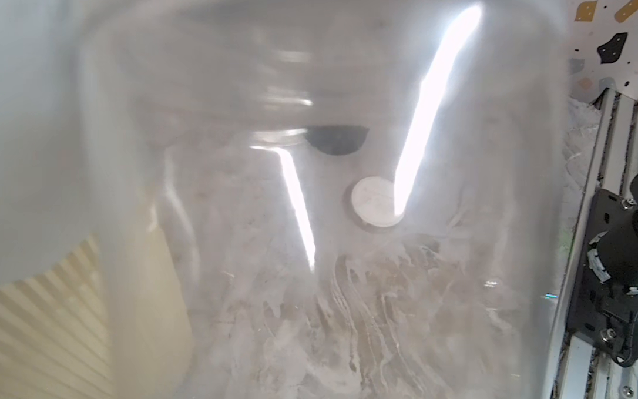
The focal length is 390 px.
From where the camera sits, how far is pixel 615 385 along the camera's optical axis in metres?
0.351

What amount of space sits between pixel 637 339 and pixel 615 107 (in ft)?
1.177

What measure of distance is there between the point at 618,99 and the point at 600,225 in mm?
252

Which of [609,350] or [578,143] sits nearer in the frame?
[609,350]

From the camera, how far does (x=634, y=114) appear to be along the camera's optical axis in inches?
22.99

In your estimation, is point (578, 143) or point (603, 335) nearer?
point (603, 335)

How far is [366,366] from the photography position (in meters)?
0.284

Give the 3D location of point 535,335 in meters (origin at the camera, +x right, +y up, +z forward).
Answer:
(0.215, -0.128, 0.371)

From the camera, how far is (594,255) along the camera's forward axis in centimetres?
41.6

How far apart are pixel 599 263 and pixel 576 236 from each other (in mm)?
48

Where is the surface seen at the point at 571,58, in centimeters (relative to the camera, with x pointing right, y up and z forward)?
(38.3, 19.5, 61.1)

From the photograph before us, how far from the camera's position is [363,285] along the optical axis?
317 millimetres

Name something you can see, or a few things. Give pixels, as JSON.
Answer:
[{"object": "tall clear tube", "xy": [327, 265]}]

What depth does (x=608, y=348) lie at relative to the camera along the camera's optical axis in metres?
0.368

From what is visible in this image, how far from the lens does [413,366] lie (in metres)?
0.295

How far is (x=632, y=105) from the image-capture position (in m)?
0.595

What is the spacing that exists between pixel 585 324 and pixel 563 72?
361 mm
